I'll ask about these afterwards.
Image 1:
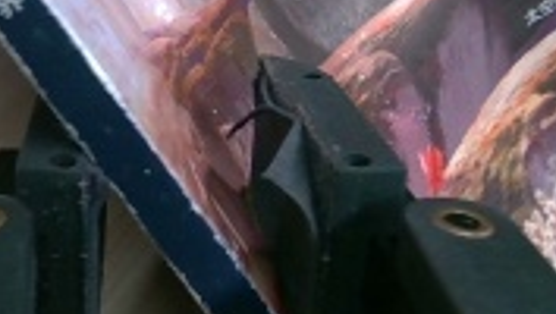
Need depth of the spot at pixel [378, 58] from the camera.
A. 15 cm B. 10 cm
A
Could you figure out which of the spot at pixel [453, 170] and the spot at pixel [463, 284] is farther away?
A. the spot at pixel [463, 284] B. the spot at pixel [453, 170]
B
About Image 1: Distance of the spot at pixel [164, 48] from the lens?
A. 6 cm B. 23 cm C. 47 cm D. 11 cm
D
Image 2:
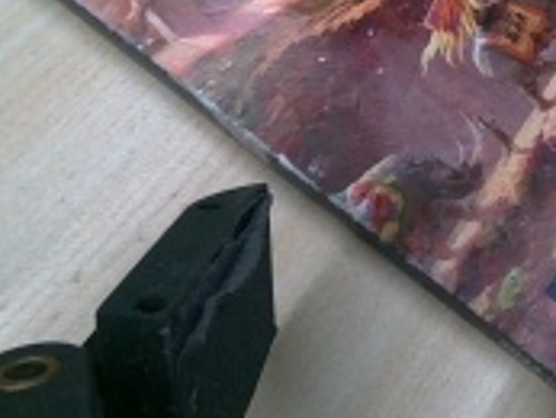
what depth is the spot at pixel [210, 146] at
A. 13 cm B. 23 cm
A
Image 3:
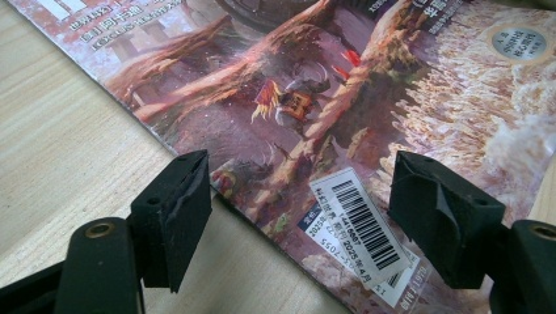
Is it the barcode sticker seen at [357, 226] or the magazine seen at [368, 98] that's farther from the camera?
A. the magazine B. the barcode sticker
A
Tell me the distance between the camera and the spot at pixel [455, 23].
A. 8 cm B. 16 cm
B
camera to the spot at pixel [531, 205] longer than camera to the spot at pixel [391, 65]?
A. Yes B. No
B
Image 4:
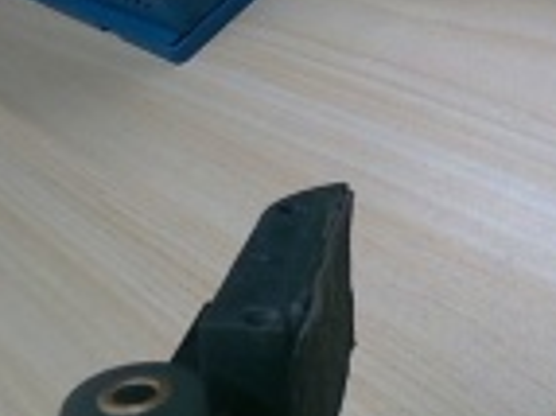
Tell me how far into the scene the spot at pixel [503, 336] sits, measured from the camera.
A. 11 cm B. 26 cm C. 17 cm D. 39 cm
C
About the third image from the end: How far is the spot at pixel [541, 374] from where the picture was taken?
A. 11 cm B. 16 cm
A
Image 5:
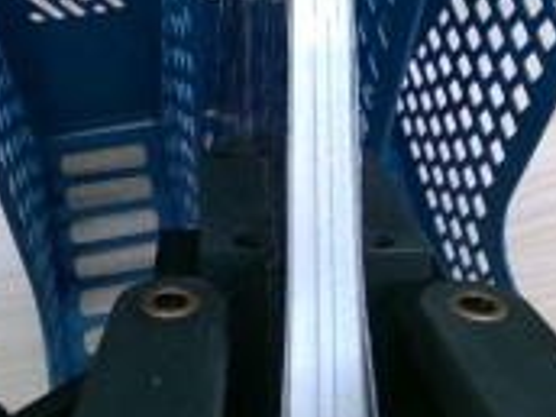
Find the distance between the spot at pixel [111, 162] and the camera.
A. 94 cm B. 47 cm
B
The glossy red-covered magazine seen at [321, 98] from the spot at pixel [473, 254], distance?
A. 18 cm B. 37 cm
B
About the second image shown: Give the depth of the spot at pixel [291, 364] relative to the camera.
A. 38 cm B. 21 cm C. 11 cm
C
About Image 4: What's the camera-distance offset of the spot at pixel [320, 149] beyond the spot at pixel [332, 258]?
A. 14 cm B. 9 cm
A
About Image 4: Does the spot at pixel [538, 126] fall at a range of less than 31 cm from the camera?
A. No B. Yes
B
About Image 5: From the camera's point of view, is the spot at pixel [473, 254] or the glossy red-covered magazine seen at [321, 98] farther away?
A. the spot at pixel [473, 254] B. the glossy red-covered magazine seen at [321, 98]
A
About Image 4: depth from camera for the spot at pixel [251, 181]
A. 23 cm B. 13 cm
A
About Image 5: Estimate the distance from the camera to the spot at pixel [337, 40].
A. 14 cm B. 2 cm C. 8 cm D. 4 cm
C
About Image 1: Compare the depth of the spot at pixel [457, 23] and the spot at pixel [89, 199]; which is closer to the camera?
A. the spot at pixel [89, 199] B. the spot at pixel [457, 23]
A
